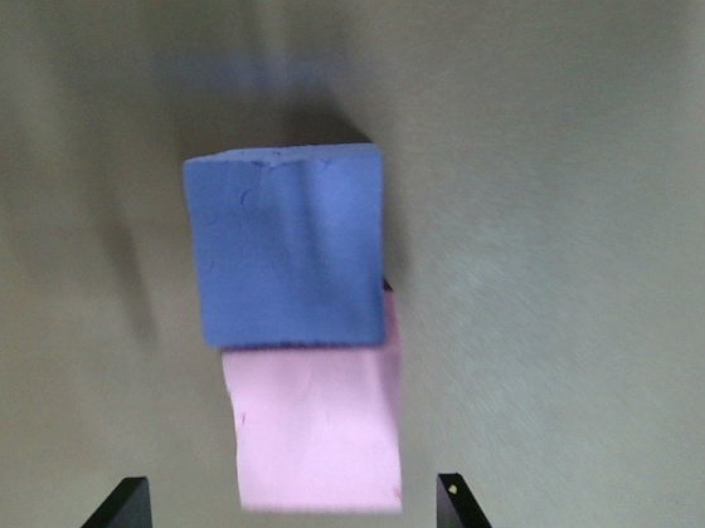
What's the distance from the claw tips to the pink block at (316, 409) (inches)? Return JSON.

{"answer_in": 1.1}

